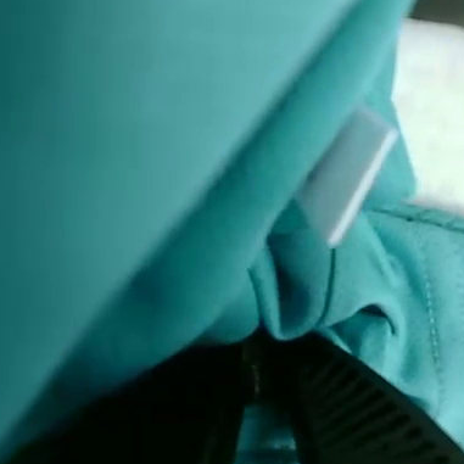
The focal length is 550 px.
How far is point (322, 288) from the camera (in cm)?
8.2
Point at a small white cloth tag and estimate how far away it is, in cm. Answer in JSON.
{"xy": [336, 186], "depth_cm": 4.8}
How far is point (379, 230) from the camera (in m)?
0.087
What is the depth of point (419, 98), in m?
0.081
